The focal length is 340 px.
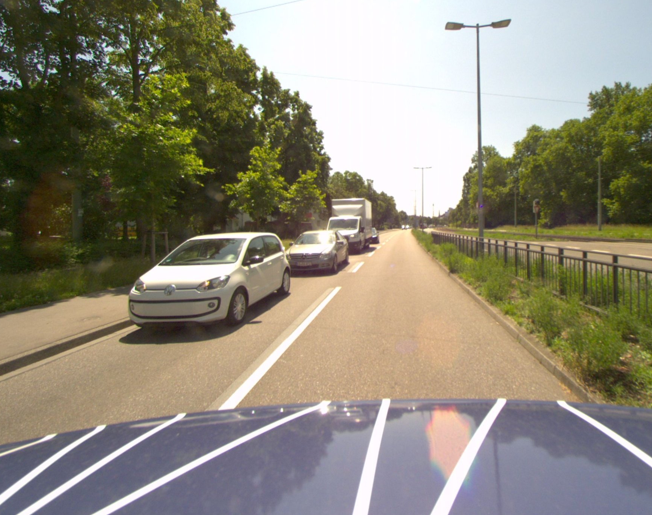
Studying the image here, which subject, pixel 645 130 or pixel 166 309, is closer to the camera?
pixel 166 309

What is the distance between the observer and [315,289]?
944 centimetres

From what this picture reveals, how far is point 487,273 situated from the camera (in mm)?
6770

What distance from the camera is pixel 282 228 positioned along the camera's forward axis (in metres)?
34.2

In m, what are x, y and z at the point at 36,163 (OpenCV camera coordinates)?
(-9.21, -3.12, 12.83)

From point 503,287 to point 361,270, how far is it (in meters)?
6.63

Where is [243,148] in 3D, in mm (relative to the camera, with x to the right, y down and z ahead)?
(-5455, -7576, 24575)

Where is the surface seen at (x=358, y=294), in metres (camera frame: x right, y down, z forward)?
(0.86, 0.88, 8.41)

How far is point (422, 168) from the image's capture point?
40.3m

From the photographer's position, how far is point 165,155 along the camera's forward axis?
36.3 ft

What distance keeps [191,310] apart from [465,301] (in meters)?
5.04

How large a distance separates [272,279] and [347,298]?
1.77m

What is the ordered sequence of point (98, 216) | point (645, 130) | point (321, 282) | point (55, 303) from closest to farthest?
point (55, 303) < point (321, 282) < point (98, 216) < point (645, 130)

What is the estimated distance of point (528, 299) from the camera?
581 cm

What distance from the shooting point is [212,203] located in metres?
26.2

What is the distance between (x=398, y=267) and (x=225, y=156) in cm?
1616

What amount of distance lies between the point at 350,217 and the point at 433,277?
10951mm

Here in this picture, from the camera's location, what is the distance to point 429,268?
1227 centimetres

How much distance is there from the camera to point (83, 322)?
690 centimetres

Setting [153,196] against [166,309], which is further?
[153,196]

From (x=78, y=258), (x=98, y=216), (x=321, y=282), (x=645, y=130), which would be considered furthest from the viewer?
(x=645, y=130)

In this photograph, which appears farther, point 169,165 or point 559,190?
point 559,190

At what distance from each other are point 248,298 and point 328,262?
5073mm
